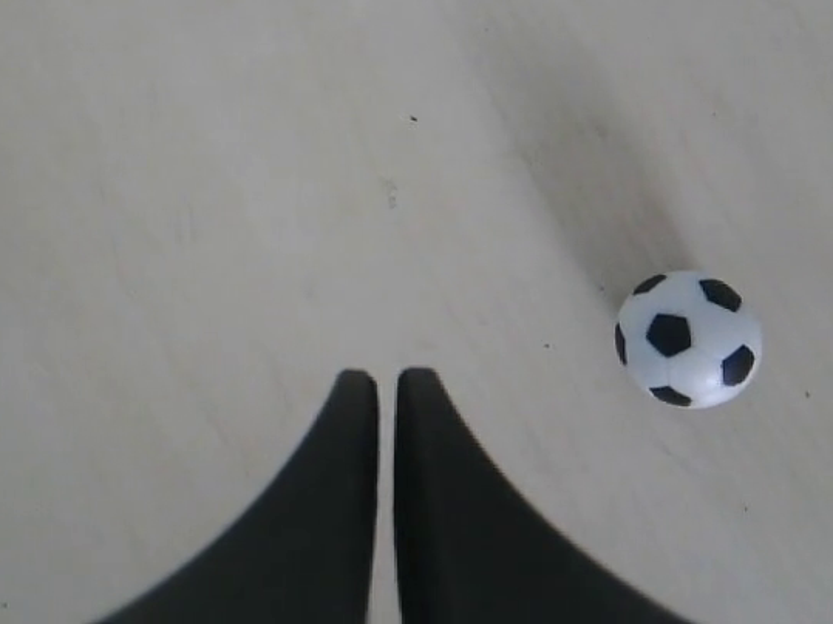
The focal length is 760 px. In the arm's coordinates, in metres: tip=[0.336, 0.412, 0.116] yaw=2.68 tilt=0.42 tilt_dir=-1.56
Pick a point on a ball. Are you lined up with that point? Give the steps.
Ball: pixel (688, 334)
Where the gripper would land: (453, 333)
Offset right in the picture ≈ 0.059 m
Offset up in the picture ≈ 0.007 m
Picture right, in the arm's axes = (cos(yaw), sin(yaw)) = (cos(2.68), sin(2.68)) = (-0.895, 0.445)
Picture up, in the arm's axes = (-sin(yaw), cos(yaw)) = (-0.445, -0.895)
Move = offset right × picture right + offset up × picture up = 0.059 × (-0.895, 0.445) + 0.007 × (-0.445, -0.895) = (-0.056, 0.020) m
New position = tip + move = (0.336, 0.412) + (-0.056, 0.020) = (0.280, 0.432) m
Length of the move = √((-0.056)² + 0.020²) = 0.059 m
Lined up (within 0.02 m)? 0.059 ≥ 0.02, so no
